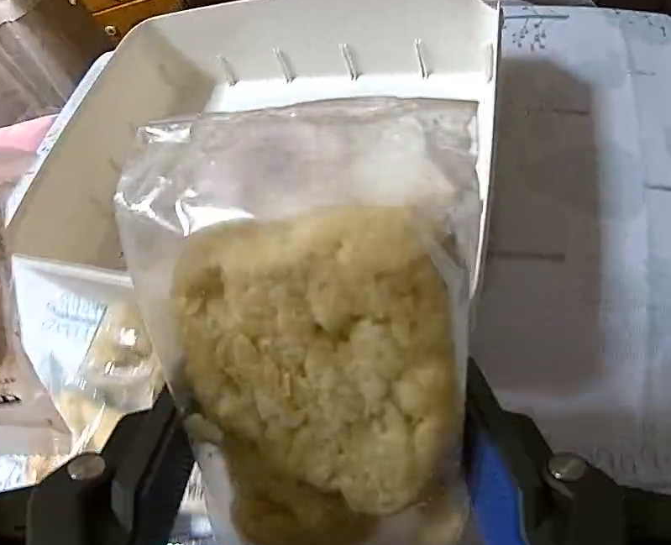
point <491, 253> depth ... 30.2 centimeters.
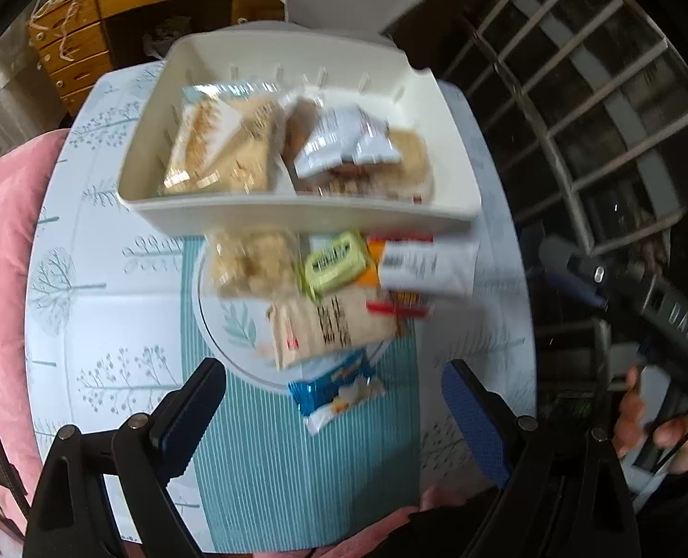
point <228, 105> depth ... 21.4 centimeters.
